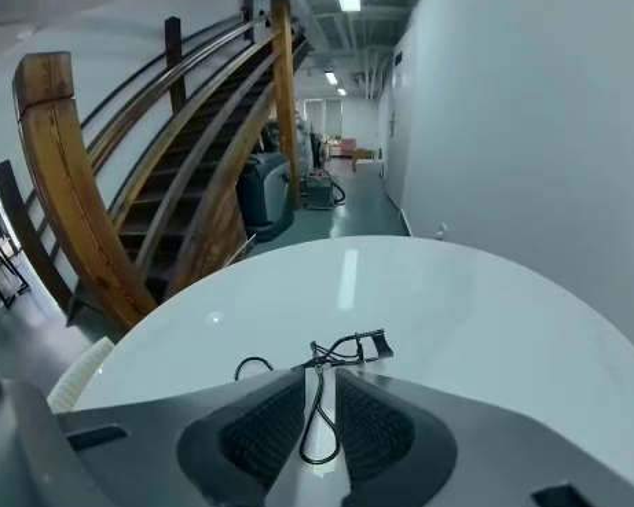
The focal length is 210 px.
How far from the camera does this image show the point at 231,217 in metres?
1.456

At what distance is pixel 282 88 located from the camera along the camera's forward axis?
178.9 centimetres

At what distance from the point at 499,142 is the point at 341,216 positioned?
1847 millimetres

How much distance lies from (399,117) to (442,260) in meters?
2.660

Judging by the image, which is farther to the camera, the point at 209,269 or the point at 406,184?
the point at 406,184

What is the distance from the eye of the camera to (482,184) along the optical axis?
641 millimetres

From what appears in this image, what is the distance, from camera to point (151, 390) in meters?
0.112

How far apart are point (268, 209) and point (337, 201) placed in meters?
1.193

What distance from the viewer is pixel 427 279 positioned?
19.8 cm

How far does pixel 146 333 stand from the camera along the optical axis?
15.7 centimetres

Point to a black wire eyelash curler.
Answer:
(351, 346)

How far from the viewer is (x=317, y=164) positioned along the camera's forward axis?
10.745 ft

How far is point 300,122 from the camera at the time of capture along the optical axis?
7.580 feet

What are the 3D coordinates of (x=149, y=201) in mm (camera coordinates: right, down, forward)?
(-1208, -396, 1264)

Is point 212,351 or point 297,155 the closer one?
point 212,351

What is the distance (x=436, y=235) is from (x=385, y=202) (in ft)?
5.730

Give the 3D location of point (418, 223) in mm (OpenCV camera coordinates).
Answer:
(777, -241, 1495)
